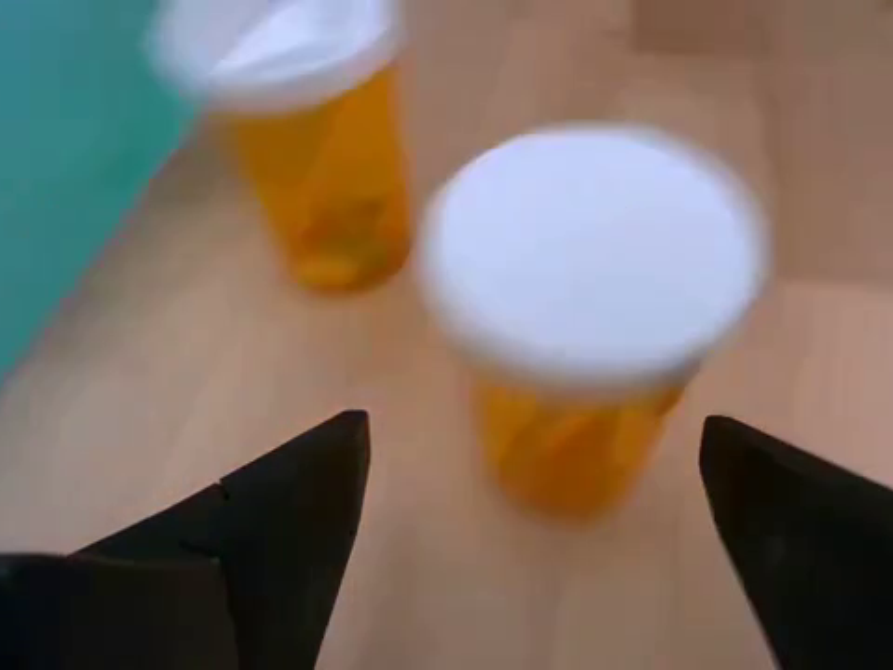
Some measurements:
Looking at the gripper, is the teal bin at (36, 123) off to its left or its right?
Answer:
Left, no doubt.
Operator question: how far should I jog the arm left/right and up/down to center on the white cap at (594, 242), in cm?
Answer:
Move 0.7 cm to the right and 3.8 cm up.
Approach-axis distance from fingertips to the teal bin, please. Give it in cm.
Answer:
Close to 5.7 cm.
